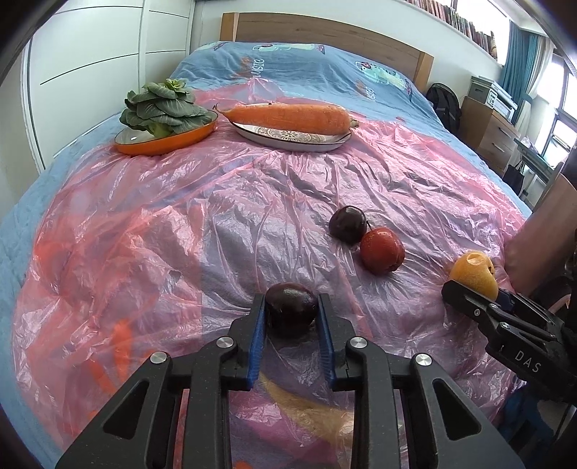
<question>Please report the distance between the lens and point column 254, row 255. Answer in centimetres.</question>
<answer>13.8 cm</answer>
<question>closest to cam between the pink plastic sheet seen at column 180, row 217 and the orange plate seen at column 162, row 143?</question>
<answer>the pink plastic sheet</answer>
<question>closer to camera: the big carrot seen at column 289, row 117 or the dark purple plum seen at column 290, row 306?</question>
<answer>the dark purple plum</answer>
